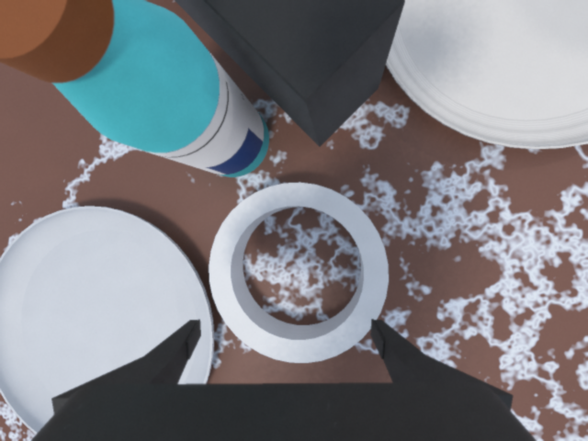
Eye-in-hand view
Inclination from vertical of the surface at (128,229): 69°
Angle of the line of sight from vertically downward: 8°
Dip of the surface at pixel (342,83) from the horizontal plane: 90°
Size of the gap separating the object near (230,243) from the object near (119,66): 1.7 cm
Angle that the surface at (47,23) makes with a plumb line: 90°
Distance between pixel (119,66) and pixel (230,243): 11.5 cm
